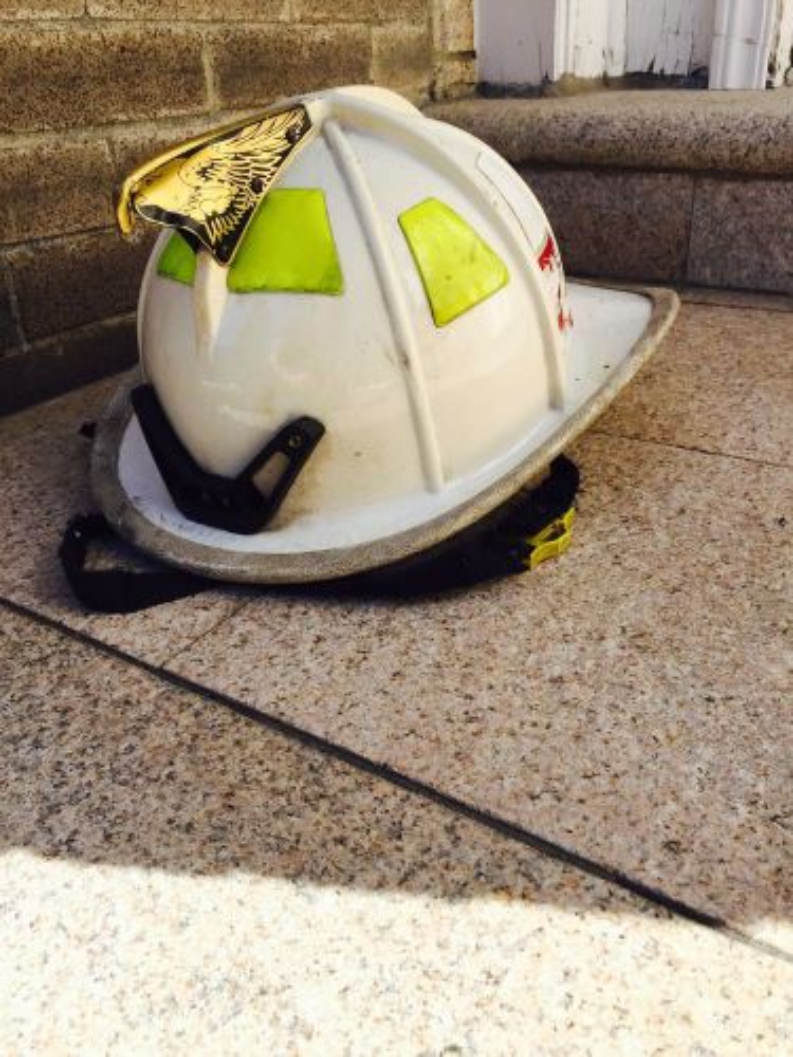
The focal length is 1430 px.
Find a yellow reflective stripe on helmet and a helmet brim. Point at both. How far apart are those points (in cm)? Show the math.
Yellow reflective stripe on helmet: at (451, 261), depth ≈ 82.3 cm
Helmet brim: at (303, 557), depth ≈ 83.8 cm
Difference across the image ≈ 19.2 cm
Depth difference = 83.8 - 82.3 = 1.5 cm
Distance = √(difference across the image² + depth difference²) = √(19.2² + 1.5²) = 19.3 cm
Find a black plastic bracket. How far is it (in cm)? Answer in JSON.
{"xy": [214, 487], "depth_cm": 84.7}
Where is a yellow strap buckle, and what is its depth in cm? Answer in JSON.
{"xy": [552, 540], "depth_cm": 87.5}
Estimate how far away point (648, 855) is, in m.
0.683
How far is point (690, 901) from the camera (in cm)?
66.4
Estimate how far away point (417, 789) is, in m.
0.724
